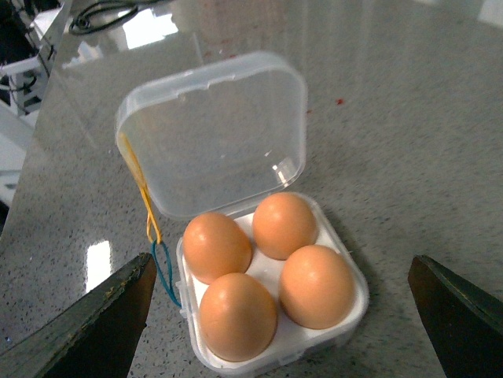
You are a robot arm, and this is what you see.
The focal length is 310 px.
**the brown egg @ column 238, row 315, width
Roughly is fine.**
Probably around 4 cm.

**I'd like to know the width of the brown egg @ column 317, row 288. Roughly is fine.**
The brown egg @ column 317, row 288: about 4 cm.

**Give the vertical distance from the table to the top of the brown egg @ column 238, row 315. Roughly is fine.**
Its top is 6 cm up.

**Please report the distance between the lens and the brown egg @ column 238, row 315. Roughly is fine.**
15 cm.

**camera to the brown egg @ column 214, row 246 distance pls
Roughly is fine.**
The brown egg @ column 214, row 246 sits about 18 cm away.

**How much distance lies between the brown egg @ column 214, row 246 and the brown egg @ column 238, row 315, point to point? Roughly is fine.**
approx 4 cm

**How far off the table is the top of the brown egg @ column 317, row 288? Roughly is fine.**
It reaches 6 cm.

